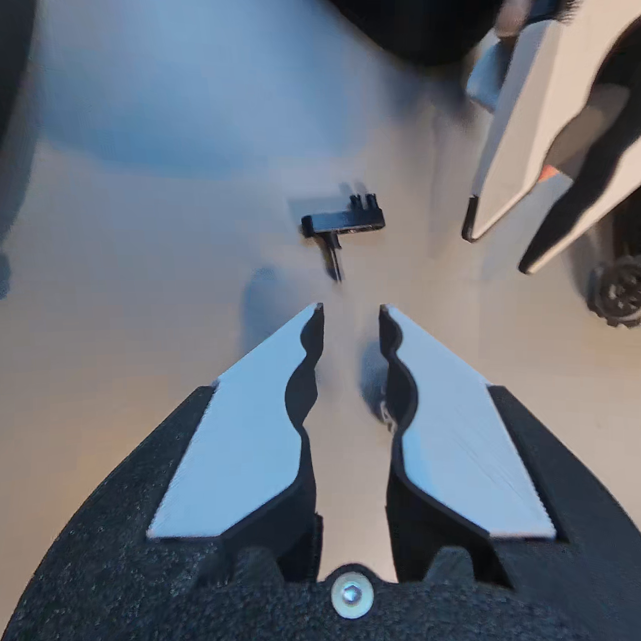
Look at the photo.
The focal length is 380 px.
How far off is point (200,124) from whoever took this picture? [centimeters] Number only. 17.7
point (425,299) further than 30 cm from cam Nope
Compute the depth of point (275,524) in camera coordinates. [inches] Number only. 2.6
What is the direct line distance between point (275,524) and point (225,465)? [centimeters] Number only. 1.5
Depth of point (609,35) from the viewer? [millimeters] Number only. 111
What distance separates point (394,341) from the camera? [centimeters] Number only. 12.3
